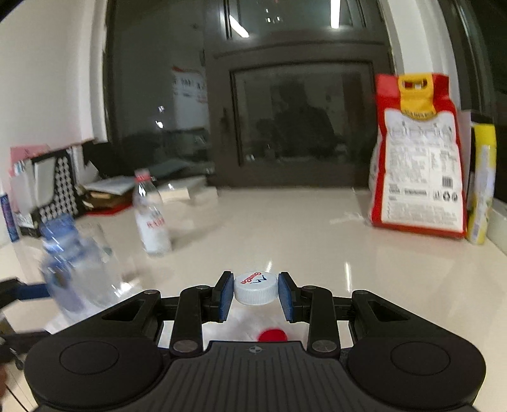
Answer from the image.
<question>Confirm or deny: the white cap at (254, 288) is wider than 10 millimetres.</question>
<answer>yes</answer>
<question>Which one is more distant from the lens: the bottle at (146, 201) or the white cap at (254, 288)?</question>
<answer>the bottle</answer>
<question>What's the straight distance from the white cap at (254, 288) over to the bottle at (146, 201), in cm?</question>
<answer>37 centimetres</answer>
